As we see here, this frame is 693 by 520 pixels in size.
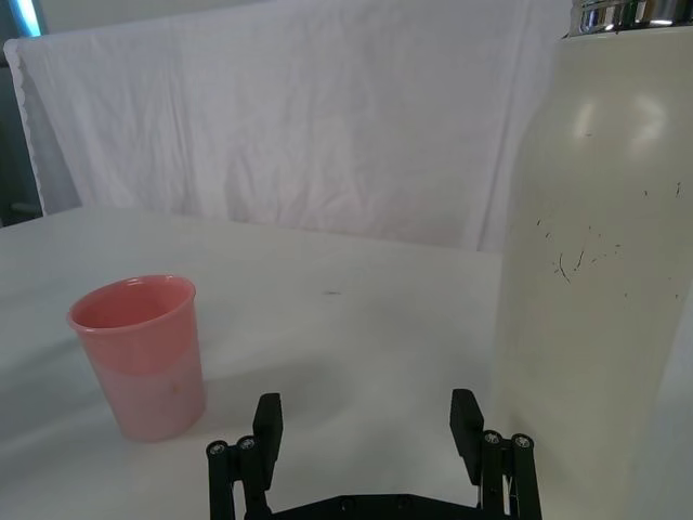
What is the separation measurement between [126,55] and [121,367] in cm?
70.8

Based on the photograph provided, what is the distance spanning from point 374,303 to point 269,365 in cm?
12.4

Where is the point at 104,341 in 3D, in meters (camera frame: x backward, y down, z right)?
(-0.216, 0.038, -0.126)

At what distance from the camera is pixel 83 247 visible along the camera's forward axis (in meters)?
0.596

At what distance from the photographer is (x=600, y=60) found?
0.422 feet

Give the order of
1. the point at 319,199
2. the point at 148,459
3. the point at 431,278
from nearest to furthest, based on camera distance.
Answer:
the point at 148,459 → the point at 431,278 → the point at 319,199

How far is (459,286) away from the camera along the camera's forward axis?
0.430 m

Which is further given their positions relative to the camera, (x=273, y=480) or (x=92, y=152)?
(x=92, y=152)

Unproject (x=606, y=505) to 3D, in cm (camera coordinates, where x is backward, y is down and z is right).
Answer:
(-18.0, 10.1, 10.9)

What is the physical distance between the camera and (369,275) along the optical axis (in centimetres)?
46.5

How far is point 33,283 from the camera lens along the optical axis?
0.485 m

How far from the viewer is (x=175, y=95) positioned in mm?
715

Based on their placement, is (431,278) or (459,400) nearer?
(459,400)

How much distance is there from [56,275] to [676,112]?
0.587 m

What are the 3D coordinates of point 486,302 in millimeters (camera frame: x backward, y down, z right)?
(-396, 33, 126)

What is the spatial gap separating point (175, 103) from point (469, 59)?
0.491 m

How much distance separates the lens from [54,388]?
0.305 meters

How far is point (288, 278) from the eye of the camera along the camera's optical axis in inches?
18.31

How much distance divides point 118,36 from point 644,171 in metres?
0.851

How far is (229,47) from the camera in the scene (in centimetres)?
63.8

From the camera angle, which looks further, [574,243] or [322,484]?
[322,484]

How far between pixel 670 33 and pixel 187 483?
27.6 centimetres

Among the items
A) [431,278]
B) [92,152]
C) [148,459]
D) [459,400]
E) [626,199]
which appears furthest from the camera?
[92,152]
